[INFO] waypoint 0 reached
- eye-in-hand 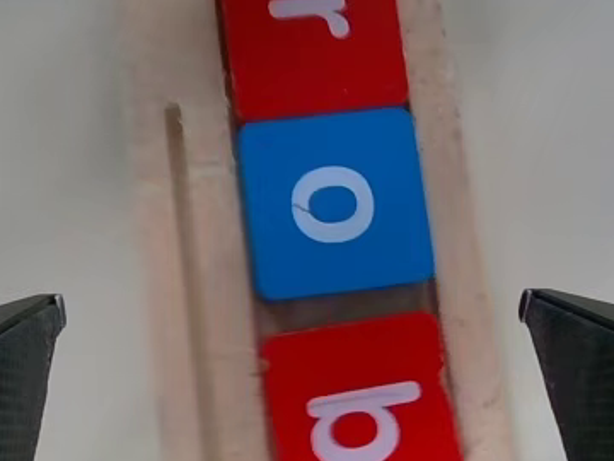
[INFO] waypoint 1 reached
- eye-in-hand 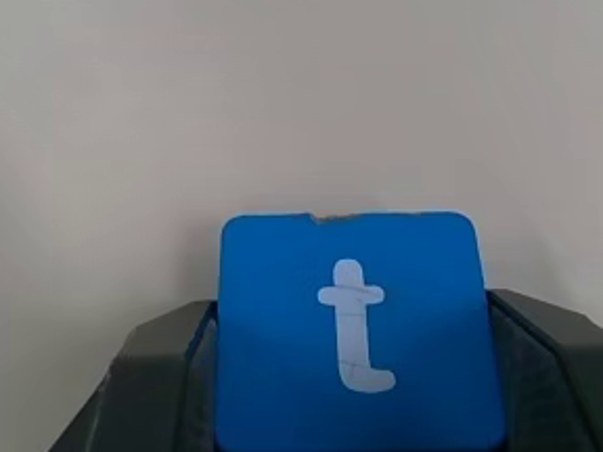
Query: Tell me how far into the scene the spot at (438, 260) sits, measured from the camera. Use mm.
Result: 98 mm
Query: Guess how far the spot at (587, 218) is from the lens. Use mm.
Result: 114 mm
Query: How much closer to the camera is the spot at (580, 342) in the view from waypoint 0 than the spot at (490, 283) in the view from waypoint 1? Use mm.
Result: 23 mm
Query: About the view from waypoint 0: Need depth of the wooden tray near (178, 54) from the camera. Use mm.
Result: 129 mm
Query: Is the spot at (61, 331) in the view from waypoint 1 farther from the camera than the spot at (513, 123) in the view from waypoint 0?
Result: no
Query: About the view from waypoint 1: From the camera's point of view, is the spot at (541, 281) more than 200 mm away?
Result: no
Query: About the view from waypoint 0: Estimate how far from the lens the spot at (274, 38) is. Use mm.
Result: 122 mm
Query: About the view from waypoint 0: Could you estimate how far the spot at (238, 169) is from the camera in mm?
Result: 123 mm
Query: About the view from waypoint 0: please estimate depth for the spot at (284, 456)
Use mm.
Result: 112 mm
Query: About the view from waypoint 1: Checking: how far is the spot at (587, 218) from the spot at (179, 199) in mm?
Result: 57 mm
